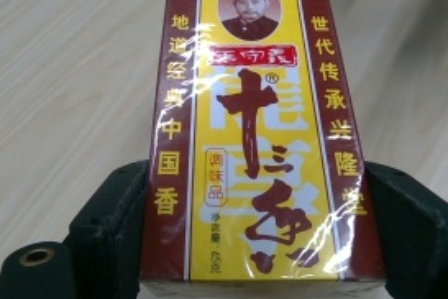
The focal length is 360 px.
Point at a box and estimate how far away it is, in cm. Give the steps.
Location: (258, 132)
Endpoints: (153, 130), (356, 130)
Size in the image = 356 - 153 = 203 px
Physical size: about 5.1 cm
Distance = focal length * physical size / size in the image = 360 * 5.1 / 203 = 9.0 cm
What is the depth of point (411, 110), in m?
0.181
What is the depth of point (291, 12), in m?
0.107
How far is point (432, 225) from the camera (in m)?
0.066
